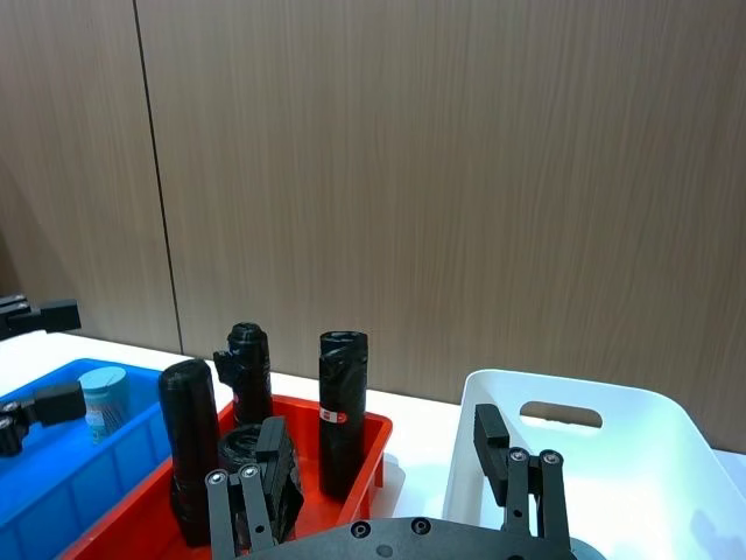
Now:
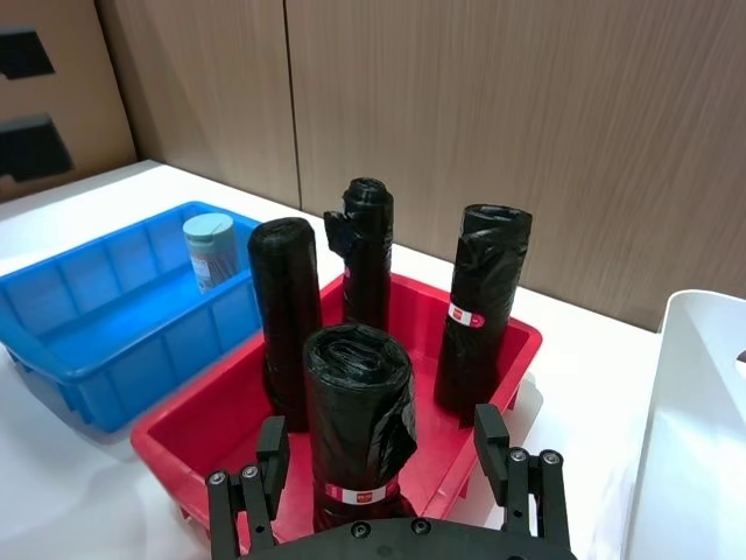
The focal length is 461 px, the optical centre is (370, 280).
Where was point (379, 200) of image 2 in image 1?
[256, 338]
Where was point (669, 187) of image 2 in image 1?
[461, 303]
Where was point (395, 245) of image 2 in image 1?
[272, 372]
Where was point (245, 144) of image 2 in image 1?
[124, 301]
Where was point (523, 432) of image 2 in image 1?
[392, 503]
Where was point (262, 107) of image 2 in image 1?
[142, 270]
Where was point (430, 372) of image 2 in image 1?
[314, 472]
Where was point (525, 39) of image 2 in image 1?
[348, 213]
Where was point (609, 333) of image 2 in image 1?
[448, 415]
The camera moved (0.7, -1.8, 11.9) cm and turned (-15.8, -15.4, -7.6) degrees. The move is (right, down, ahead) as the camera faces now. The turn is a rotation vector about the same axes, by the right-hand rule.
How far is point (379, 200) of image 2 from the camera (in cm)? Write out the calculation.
Same point in image 1: (256, 338)
Lens distortion: small
Without the rotation = (256, 338) rotated by (15.8, 15.4, 7.6) degrees = (384, 203)
Disparity in x = 384 - 379 = 5 px, too small to triangulate
Depth ≈ 33.9 cm
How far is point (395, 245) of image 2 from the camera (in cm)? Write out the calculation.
Same point in image 1: (272, 372)
Lens distortion: small
Without the rotation = (272, 372) rotated by (15.8, 15.4, 7.6) degrees = (396, 238)
Disparity in y = 238 - 245 = -7 px, too small to triangulate
Depth ≈ 60.5 cm
